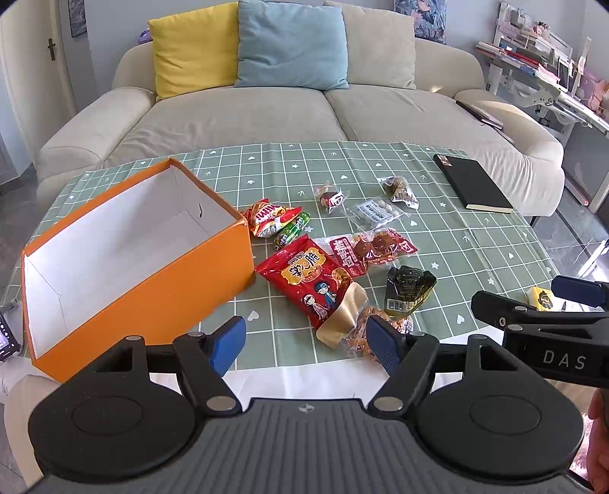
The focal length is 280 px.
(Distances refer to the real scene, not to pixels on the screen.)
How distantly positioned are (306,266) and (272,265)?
0.044m

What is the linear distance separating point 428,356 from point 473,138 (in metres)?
0.985

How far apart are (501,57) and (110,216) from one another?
1782 mm

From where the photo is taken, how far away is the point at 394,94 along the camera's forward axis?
3.126 feet

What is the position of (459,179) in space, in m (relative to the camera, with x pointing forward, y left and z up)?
(0.574, -0.354, 0.173)

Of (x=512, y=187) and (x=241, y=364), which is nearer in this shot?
(x=241, y=364)

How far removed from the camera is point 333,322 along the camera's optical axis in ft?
1.078

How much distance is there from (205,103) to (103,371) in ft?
3.291

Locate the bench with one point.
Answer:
(456,243)

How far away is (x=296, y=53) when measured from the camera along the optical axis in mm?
886

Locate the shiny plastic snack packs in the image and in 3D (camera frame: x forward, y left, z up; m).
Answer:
[304, 279], at (0.361, 0.002, -0.032)

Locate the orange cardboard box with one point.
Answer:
(144,274)

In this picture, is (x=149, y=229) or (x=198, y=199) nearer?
(x=198, y=199)

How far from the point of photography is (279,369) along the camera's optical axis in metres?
0.307

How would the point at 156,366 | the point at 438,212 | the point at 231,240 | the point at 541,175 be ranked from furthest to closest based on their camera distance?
1. the point at 541,175
2. the point at 438,212
3. the point at 231,240
4. the point at 156,366

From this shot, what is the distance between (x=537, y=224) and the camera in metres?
1.110

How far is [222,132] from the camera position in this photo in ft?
2.278

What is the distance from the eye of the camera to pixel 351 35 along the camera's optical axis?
91.5 centimetres

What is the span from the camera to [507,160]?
78.1 cm

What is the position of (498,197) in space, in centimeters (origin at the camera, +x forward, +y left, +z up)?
(54.3, -44.7, 13.3)
